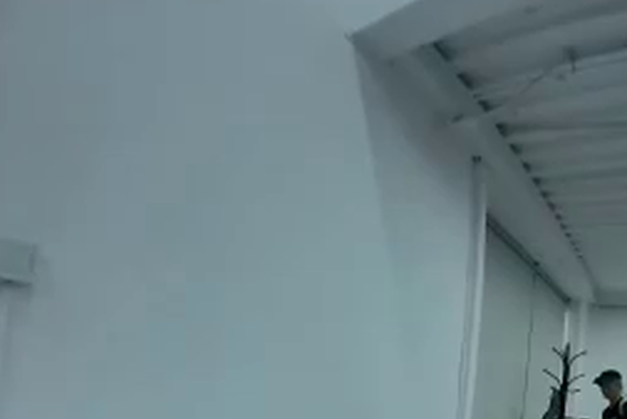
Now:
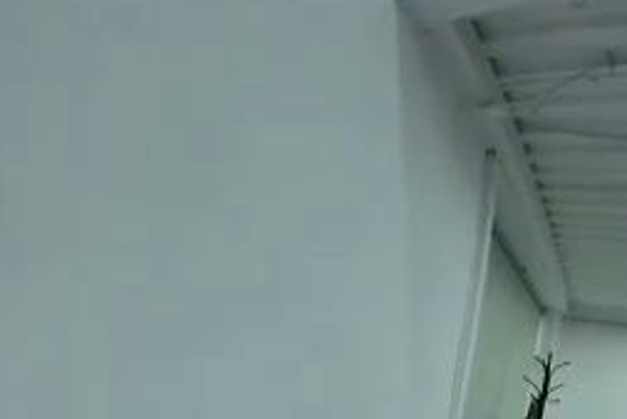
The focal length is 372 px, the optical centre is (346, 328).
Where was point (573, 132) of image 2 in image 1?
[555, 128]
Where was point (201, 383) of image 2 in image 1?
[211, 390]
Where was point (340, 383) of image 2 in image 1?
[336, 386]
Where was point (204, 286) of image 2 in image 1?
[206, 317]
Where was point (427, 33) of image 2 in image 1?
[390, 65]
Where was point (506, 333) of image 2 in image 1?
[527, 328]
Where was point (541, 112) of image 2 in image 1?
[520, 114]
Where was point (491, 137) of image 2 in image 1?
[475, 145]
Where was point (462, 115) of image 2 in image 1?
[439, 131]
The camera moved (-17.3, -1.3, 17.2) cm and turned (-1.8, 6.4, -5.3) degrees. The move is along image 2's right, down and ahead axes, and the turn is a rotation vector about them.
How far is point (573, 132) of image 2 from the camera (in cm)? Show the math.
Match in image 1: (555, 128)
Lens distortion: too large to triangulate
Estimated depth ≈ 176.2 cm
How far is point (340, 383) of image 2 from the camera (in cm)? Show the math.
Match in image 1: (336, 386)
Lens distortion: small
With the camera's turn undone = (336, 386) rotated by (1.8, -6.4, 5.3) degrees = (289, 372)
Parallax in x = 289 − 340 = -51 px
Pixels from centre = 289 − 346 = -57 px
Depth = (focal length × move right − pixels from centre × move ahead) / parallax = (372 × (-17.3) − (-57) × 17.2) / (-51) = (-6435.6 − (-980.4)) / (-51) = -5455.2 / (-51) = 107.0 cm
